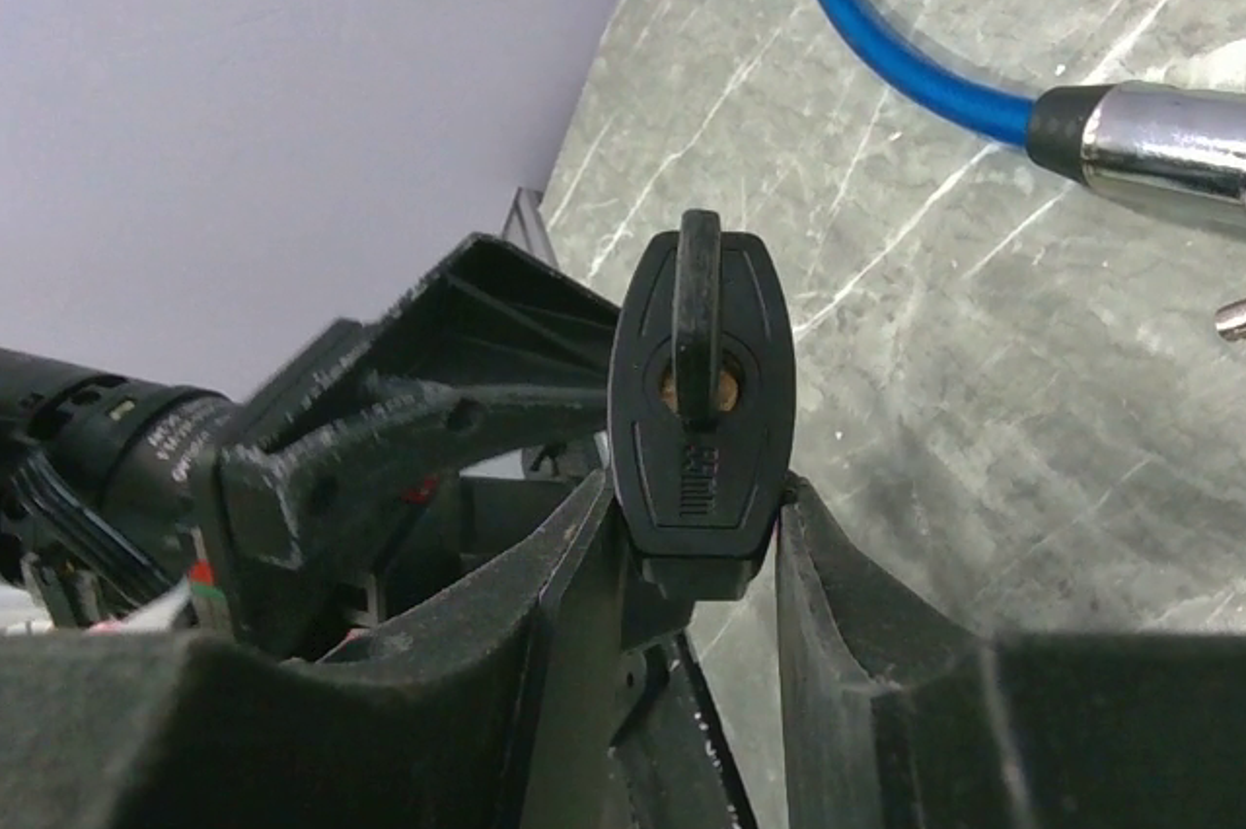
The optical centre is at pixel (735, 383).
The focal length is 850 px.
Determine the 3D coordinates of the black padlock in the camera frame, defined as x forward, y right, z up, and express them in centimeters. (12.2, -0.5, -0.2)
